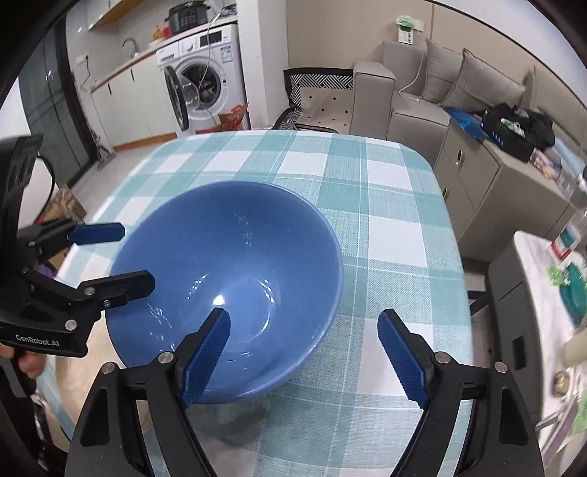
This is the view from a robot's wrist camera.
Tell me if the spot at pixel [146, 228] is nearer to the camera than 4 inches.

No

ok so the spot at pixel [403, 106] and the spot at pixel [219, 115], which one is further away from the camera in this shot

The spot at pixel [219, 115]

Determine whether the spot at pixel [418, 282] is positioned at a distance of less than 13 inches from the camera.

Yes

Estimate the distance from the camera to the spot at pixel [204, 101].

44.0 inches

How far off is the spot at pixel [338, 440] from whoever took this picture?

5.6 inches

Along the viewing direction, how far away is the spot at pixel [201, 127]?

49.2 inches

